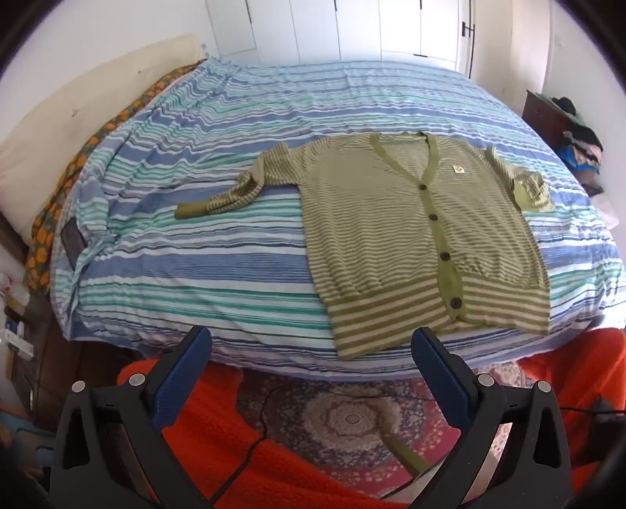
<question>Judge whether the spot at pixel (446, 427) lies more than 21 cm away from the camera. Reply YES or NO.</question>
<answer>YES.</answer>
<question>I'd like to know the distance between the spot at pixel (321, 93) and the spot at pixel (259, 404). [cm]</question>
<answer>116.7 cm.</answer>
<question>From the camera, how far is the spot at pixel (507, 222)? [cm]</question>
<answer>35.0 cm.</answer>
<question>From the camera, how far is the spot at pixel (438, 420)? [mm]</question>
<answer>545 mm.</answer>
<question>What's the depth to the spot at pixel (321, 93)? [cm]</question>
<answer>82.6 cm.</answer>
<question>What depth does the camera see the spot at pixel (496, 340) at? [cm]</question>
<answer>25.1 cm.</answer>
